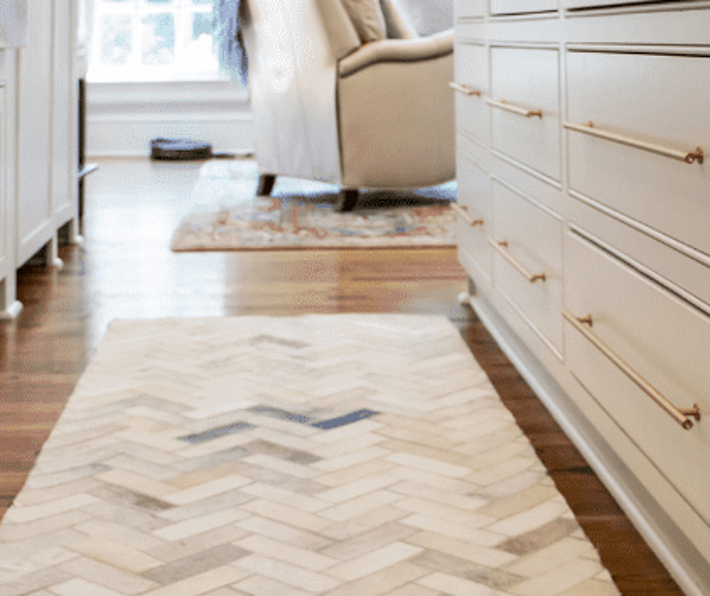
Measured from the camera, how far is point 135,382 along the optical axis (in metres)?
2.88

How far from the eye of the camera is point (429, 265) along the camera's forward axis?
439cm

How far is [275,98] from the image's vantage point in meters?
5.95

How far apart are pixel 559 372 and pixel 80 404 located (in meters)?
0.94

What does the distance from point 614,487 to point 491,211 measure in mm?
1145

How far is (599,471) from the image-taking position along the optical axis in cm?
224

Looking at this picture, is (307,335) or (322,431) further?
(307,335)

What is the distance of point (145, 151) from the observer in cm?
872

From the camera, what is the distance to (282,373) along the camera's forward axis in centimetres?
297

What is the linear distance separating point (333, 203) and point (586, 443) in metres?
3.64

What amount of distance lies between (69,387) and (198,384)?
264 mm

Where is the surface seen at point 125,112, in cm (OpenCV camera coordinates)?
(-142, -115, 868)

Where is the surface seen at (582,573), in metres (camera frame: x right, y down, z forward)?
(0.30, 0.36, 1.81)

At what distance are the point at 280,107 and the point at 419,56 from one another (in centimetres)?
73

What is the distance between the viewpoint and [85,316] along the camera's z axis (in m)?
3.59

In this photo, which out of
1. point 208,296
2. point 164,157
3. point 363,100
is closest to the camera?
point 208,296

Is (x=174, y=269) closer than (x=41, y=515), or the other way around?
(x=41, y=515)

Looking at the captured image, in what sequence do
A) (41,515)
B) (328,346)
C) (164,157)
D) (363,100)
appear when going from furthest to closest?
1. (164,157)
2. (363,100)
3. (328,346)
4. (41,515)

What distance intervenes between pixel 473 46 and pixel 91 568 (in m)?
1.95

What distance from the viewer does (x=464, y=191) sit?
3.67 m

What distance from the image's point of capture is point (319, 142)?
571cm

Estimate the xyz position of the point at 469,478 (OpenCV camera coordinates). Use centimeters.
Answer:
(18, 29, 223)

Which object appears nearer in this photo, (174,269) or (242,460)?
(242,460)
